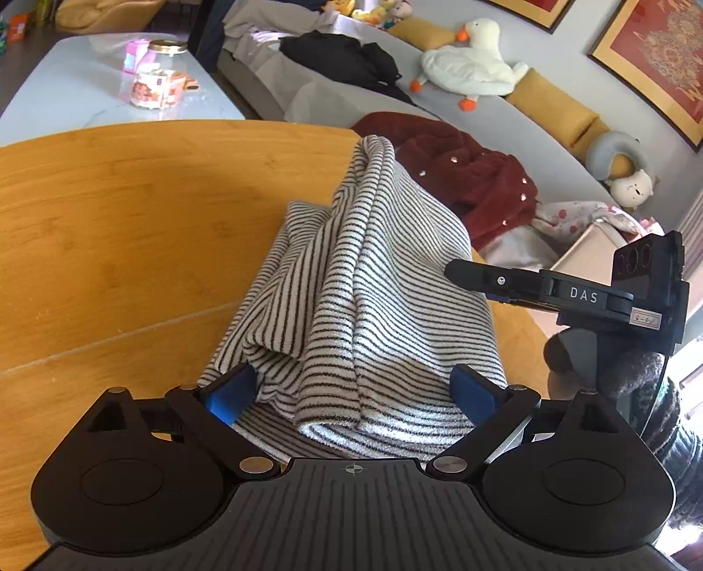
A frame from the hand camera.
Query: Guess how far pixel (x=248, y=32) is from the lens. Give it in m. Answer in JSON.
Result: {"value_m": 1.419}
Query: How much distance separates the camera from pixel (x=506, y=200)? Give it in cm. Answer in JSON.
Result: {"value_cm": 72.1}
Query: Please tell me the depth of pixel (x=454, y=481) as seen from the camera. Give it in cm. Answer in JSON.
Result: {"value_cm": 5.5}
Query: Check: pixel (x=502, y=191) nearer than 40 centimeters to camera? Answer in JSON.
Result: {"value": false}
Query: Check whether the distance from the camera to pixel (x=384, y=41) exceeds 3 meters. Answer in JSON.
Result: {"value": false}
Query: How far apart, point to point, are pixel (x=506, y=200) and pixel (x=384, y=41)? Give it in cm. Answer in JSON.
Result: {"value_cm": 150.6}
